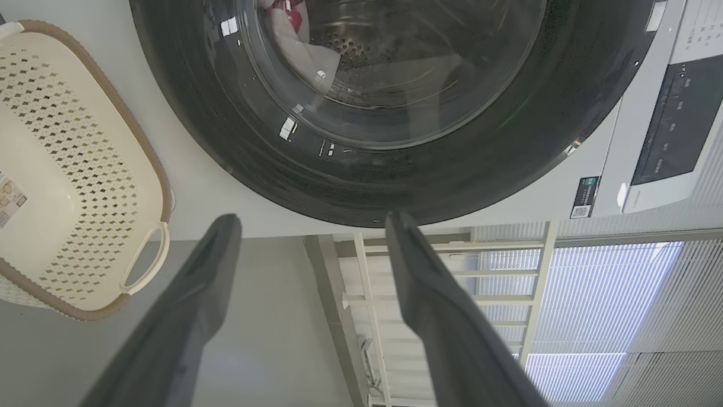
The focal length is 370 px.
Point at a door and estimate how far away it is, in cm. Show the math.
Pixel: (174, 50)
Edges: (148, 62), (643, 62)
Size in the image = 643 - 148 = 495 px
Real size ≈ 47.2 cm
Distance = focal length · real size / size in the image = 370 · 47.2 / 495 = 35.3 cm
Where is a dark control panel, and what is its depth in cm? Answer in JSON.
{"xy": [678, 117], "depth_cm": 39.8}
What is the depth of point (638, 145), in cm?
42.1
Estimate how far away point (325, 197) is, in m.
0.460
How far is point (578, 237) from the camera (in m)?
1.555
